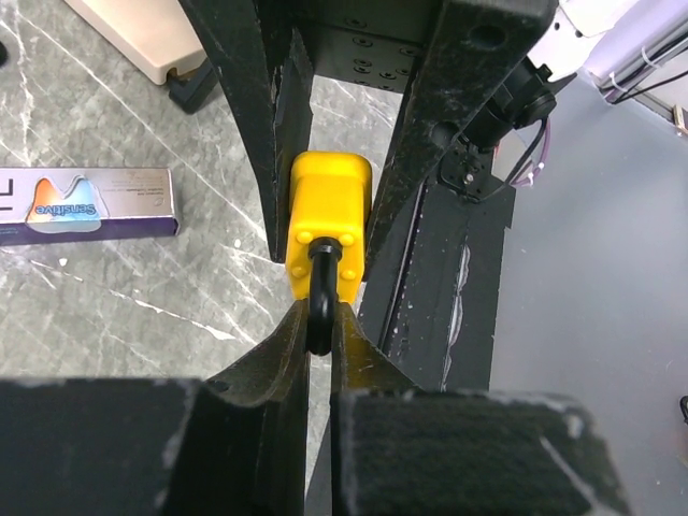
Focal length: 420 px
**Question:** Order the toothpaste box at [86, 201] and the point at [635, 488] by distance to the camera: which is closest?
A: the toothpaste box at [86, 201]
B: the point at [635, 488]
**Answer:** A

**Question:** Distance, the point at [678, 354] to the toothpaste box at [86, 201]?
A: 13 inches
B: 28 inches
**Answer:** B

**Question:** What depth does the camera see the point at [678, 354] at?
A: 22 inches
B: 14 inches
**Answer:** A

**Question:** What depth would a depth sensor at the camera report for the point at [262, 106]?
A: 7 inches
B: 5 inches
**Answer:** B

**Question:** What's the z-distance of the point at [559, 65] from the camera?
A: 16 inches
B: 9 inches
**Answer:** A

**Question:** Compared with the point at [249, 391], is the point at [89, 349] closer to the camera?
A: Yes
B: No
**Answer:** B

